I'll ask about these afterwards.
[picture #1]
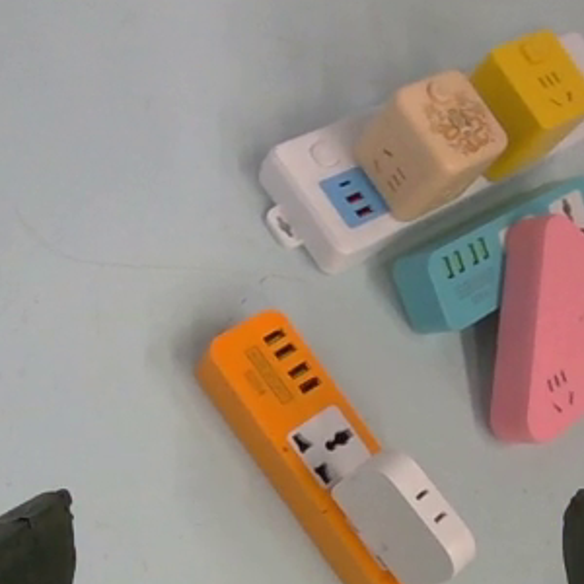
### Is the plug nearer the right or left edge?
right

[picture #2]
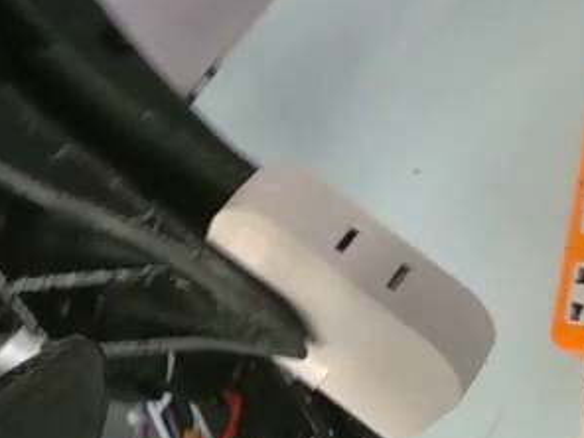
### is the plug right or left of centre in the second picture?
right

